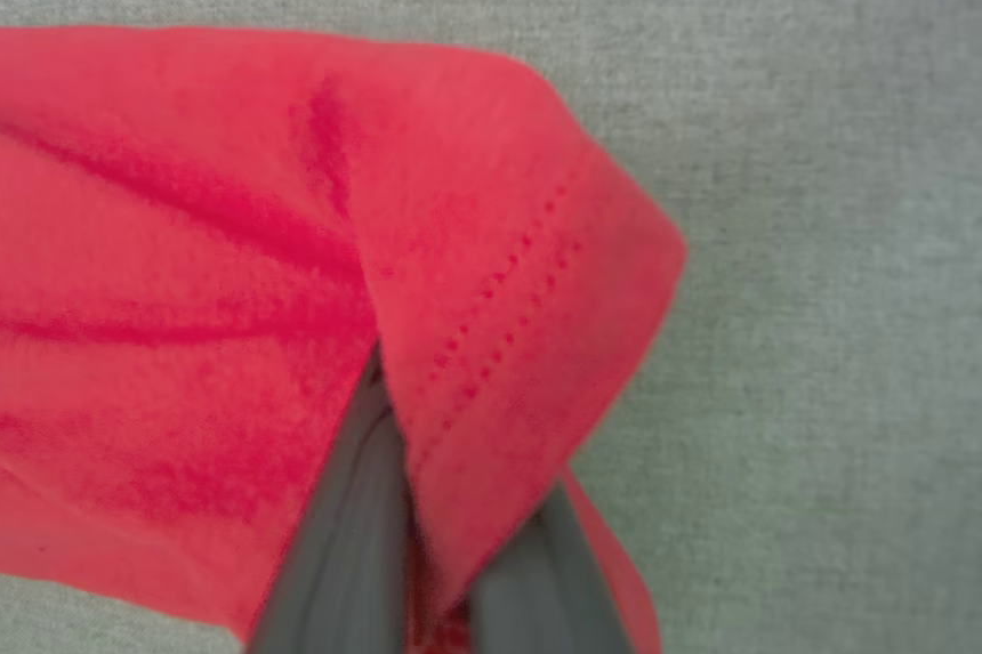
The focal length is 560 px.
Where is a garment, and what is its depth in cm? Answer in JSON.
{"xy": [104, 261], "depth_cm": 12.7}
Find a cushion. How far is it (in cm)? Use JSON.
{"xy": [903, 202], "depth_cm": 10.9}
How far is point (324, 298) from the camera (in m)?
0.12
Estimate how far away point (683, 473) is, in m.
0.11
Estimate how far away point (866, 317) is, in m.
0.11
